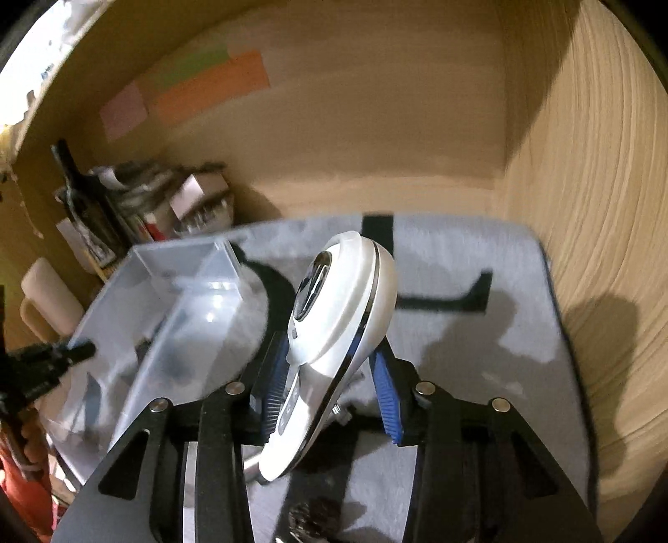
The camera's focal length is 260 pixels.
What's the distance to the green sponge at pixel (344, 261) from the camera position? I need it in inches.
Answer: not in this picture
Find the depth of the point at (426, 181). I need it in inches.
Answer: 13.3
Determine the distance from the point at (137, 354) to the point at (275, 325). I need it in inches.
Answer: 6.6
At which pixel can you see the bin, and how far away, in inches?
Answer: (166, 289), 12.0 inches
